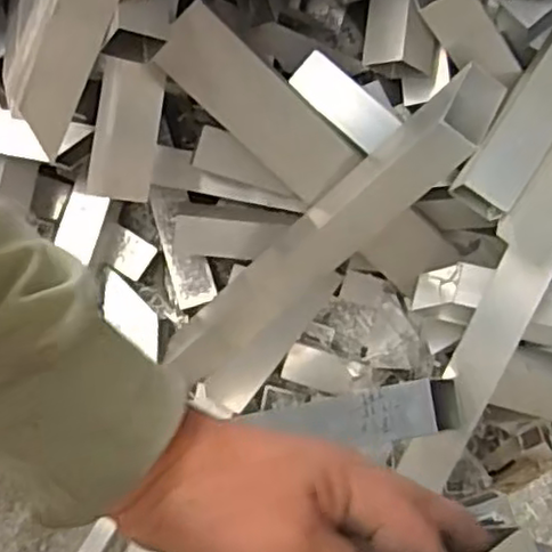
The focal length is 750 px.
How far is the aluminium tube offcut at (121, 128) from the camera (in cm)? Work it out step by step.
Edge pixels: (136, 62), (116, 200)
Real size: about 16.0 cm
Apparent size = sqrt((136 - 116)^2 + (200 - 62)^2) = 139 px
Distance from the camera = focal length * real size / apparent size = 750 * 16.0 / 139 = 86.3 cm
